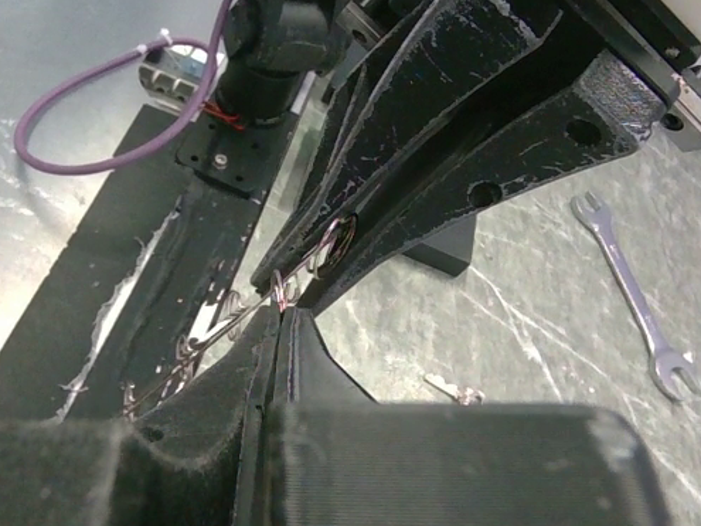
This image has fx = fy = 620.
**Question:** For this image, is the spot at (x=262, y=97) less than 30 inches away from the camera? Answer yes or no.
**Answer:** yes

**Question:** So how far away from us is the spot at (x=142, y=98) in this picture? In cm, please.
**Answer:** 51.5 centimeters

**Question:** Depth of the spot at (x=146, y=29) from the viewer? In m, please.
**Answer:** 0.556 meters

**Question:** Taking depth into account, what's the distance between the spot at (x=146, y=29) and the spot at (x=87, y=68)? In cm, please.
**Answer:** 7.9 centimeters

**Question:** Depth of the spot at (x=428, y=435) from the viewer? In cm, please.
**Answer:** 3.4 centimeters

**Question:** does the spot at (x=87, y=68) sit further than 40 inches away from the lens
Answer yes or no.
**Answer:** no

